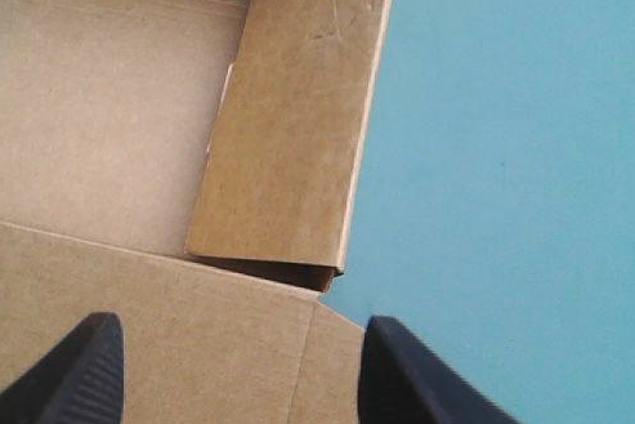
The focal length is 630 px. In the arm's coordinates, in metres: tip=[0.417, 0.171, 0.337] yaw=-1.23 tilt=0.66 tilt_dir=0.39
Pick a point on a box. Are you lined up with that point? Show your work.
Box: pixel (90, 112)
Spot straight below the gripper: (249, 377)
Gap right in the image ≈ -0.101 m
Gap up in the image ≈ 0.160 m
Image right, in the arm's axes = (cos(yaw), sin(yaw)) = (cos(-1.23), sin(-1.23)) = (0.334, -0.942)
Image up, in the arm's axes = (-sin(yaw), cos(yaw)) = (0.942, 0.334)
Move = gap right × image right + gap up × image up = -0.101 × (0.334, -0.942) + 0.160 × (0.942, 0.334) = (0.117, 0.149) m
Target = tip + move = (0.417, 0.171) + (0.117, 0.149) = (0.534, 0.320) m
Length of the move = √(0.117² + 0.149²) = 0.189 m
Lined up (within 0.02 m)? 0.189 ≥ 0.02, so no
